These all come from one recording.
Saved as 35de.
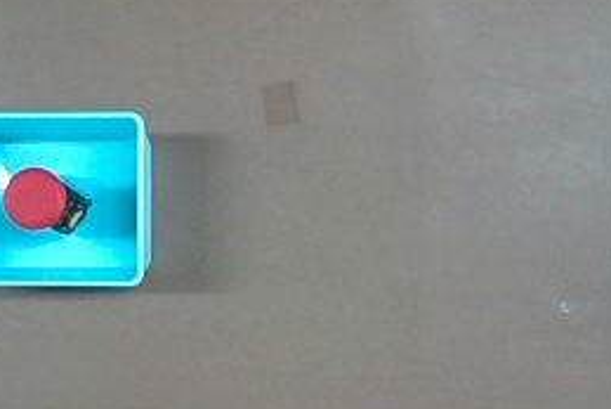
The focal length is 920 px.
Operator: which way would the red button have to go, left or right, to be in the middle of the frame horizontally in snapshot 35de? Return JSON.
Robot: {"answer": "right"}
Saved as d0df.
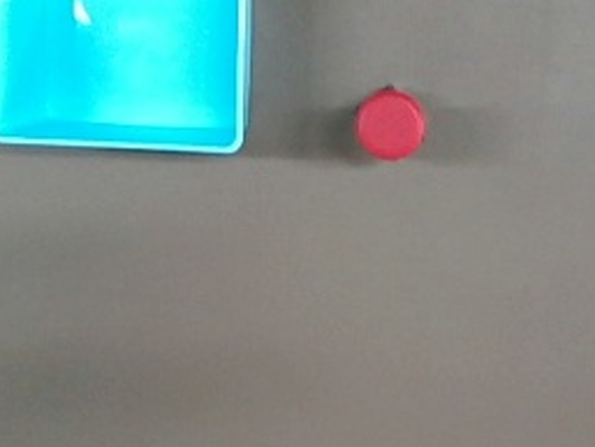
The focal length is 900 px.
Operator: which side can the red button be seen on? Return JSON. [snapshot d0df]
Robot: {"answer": "right"}
